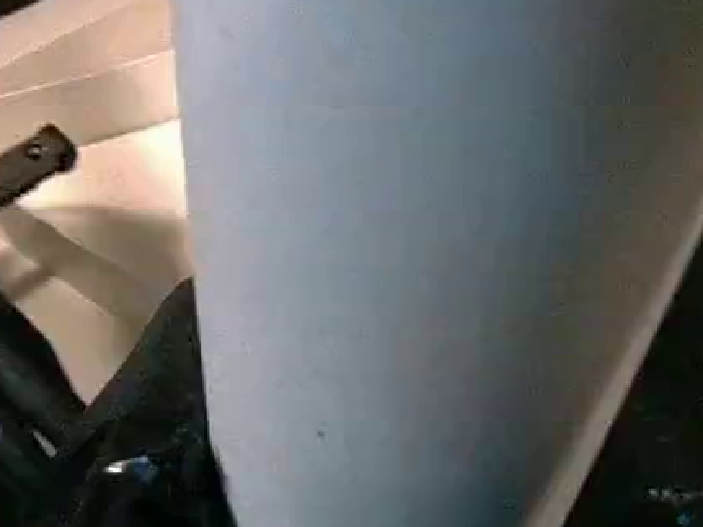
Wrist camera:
How much distance separates the camera from the leg located at x=449, y=198? Report lengths in cm. Round it.
Answer:
5 centimetres
Work out how far pixel x=460, y=113 is from the camera's viewpoint. Report lengths in cm. Round it.
Answer:
4 centimetres
Assess if pixel x=17, y=385 is at a larger distance from the camera than pixel x=581, y=43. Write 1 for yes and 0 for no.
Answer:
1
